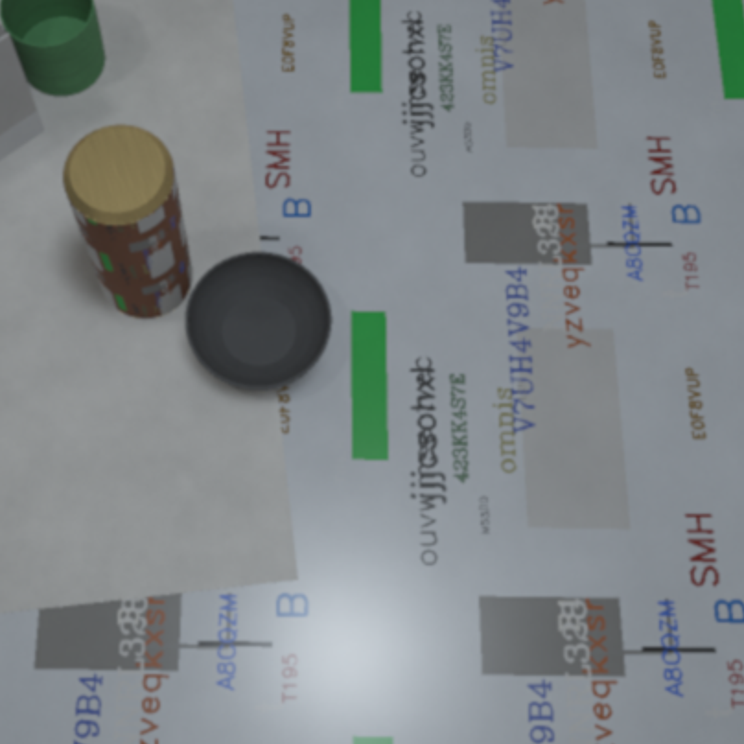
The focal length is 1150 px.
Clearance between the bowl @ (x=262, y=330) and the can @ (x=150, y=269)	0.005 m
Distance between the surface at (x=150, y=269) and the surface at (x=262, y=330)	0.090 m
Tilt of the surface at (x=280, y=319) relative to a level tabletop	1°
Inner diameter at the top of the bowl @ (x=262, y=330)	0.078 m
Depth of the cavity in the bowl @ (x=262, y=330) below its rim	0.019 m
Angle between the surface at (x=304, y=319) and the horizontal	30°
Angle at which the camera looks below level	71°
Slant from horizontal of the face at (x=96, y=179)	0°
